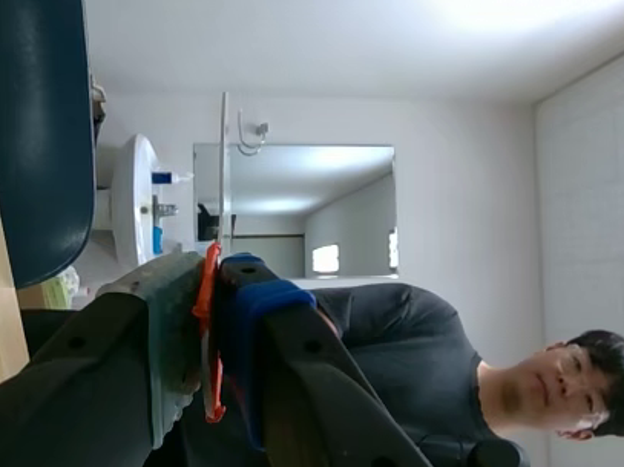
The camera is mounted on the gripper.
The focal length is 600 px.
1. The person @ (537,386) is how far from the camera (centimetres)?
109 cm.
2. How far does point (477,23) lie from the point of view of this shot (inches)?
Close to 90 in.
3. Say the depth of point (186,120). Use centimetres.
Looks like 289 cm.
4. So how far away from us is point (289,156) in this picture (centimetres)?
The depth is 306 cm.
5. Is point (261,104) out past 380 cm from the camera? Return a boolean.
false
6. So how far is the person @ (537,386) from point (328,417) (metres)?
The distance is about 1.12 m.
